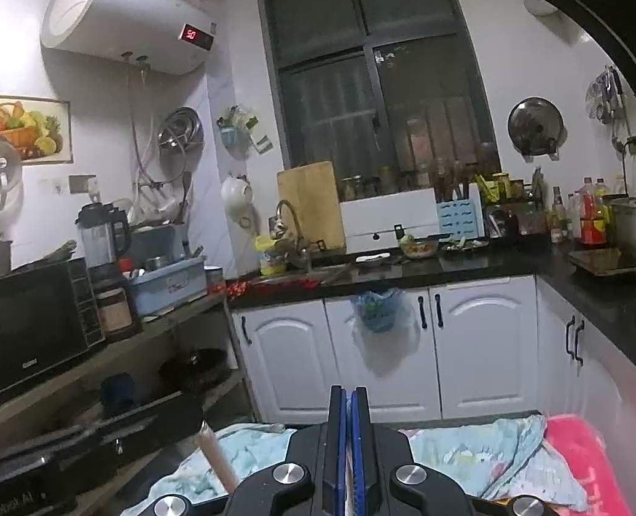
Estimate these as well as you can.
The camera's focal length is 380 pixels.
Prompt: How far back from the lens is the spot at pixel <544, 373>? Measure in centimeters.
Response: 115.6cm.

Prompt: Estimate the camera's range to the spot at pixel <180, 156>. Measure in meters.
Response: 1.783m.

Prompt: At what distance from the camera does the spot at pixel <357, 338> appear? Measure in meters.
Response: 1.451m.

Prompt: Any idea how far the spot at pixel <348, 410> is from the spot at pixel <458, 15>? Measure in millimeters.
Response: 2240mm.

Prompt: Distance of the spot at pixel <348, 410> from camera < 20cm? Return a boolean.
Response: True

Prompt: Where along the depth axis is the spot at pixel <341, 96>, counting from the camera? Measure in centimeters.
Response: 206.9cm.

